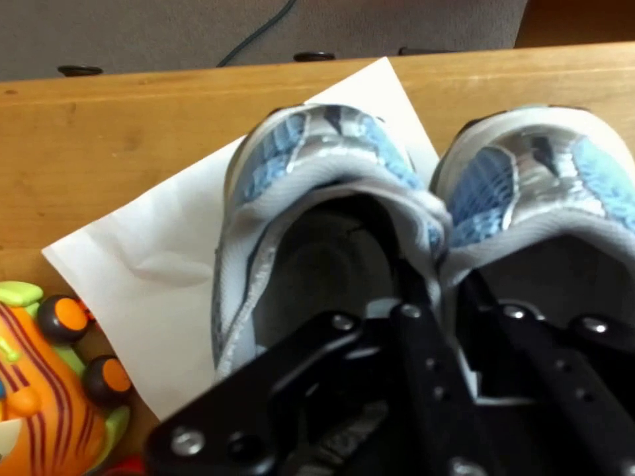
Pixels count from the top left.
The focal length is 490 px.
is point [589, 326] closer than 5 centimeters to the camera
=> no
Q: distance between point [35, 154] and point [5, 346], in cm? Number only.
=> 10.8
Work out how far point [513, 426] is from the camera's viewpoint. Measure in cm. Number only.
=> 8.8
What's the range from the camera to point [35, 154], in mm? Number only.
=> 287
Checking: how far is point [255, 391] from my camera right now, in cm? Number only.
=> 9.7
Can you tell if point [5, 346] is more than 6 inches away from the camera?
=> yes
